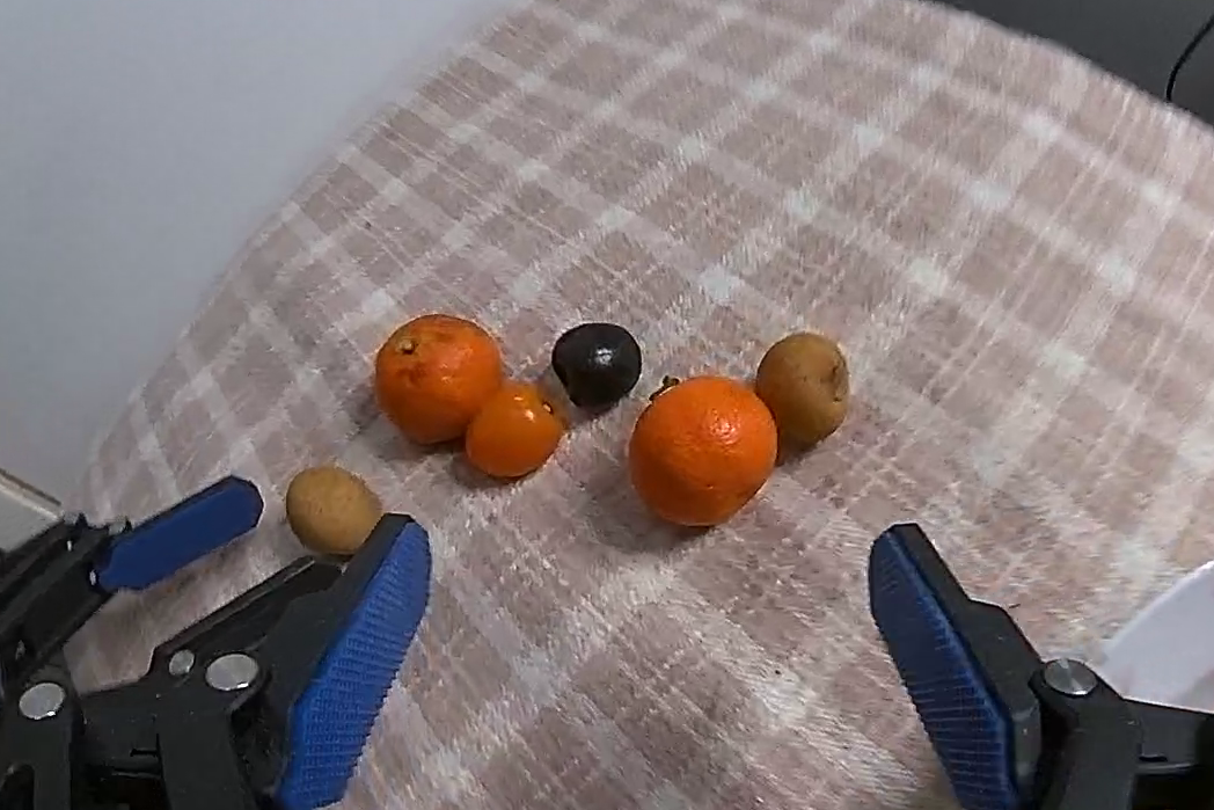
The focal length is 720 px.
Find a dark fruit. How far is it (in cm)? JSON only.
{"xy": [595, 362], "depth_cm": 19.9}
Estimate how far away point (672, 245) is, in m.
0.233
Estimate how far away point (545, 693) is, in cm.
16.8
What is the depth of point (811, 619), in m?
0.162
